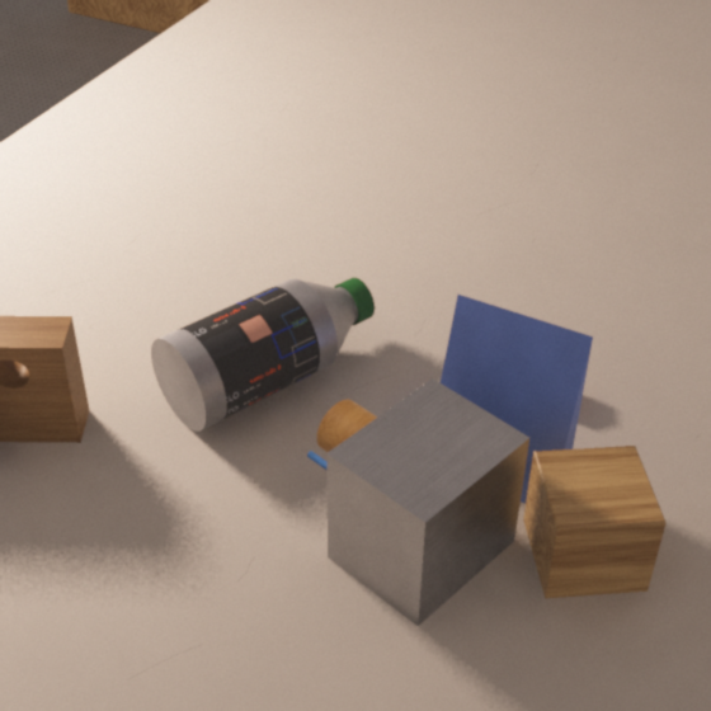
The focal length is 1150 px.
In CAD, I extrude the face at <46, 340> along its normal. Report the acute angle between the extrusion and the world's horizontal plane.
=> 90°
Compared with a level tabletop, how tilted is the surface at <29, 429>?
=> 90°
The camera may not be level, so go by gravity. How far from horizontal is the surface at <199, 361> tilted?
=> 32°
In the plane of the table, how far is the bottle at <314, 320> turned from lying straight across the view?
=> 39°
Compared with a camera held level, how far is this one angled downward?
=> 40°
